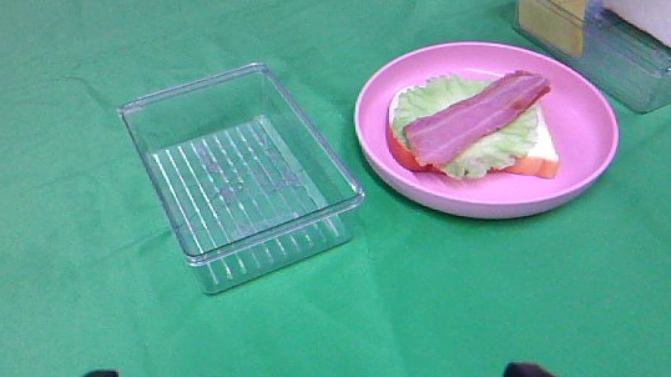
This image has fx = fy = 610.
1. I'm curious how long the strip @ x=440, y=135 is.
13.0 centimeters or so.
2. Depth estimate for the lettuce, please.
The depth is 49.2 centimeters.
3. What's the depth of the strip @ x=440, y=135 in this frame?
Estimated at 49.7 centimeters.
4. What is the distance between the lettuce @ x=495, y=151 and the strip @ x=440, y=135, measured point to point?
About 4.5 centimeters.
